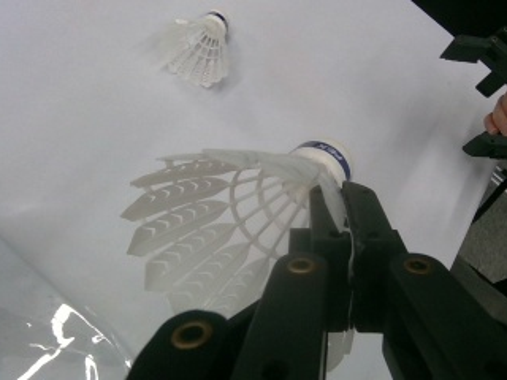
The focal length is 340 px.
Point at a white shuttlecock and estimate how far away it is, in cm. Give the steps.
Pixel: (192, 43)
Endpoints: (159, 51), (225, 48)
Size in the image = √((225 - 159)² + (51 - 48)²) = 66 px
Physical size ≈ 6.3 cm
Depth = focal length × physical size / size in the image = 340 × 6.3 / 66 = 32.5 cm
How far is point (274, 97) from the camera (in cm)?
35.5
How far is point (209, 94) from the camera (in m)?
0.331
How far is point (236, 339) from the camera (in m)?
0.061
